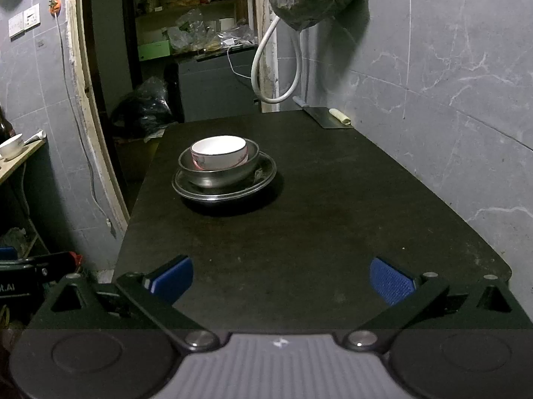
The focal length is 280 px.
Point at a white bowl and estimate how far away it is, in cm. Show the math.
Pixel: (218, 153)
Endpoints: (192, 158), (247, 147)
Size in the image = √((247 − 192)² + (158 − 147)²) = 56 px
True size ≈ 8.4 cm
Depth = focal length × true size ÷ size in the image = 280 × 8.4 ÷ 56 = 42.0 cm
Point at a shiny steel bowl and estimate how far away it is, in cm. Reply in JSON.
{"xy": [221, 178], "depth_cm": 38.5}
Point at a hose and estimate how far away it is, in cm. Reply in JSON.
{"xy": [287, 94], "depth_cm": 96.0}
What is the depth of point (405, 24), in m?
0.40
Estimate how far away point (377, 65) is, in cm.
51.9
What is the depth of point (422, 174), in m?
0.45
